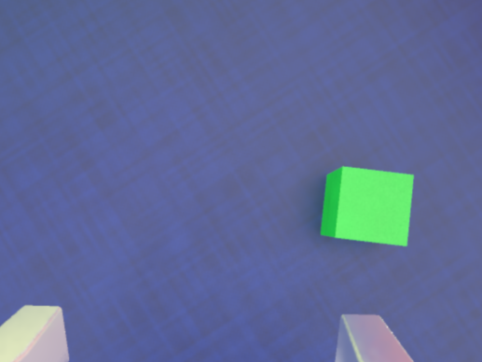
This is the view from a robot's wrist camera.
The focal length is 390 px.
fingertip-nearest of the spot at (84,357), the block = the block
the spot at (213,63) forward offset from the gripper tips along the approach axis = 0.197m
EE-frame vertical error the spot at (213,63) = 0.066m up
